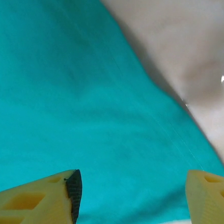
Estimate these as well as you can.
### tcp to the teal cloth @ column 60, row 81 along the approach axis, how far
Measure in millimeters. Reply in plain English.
The teal cloth @ column 60, row 81 lies ahead of the gripper tips, along the gripper axis, by 44 mm.

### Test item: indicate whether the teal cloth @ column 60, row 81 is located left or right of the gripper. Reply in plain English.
In this image, the teal cloth @ column 60, row 81 sits on the gripper's left.

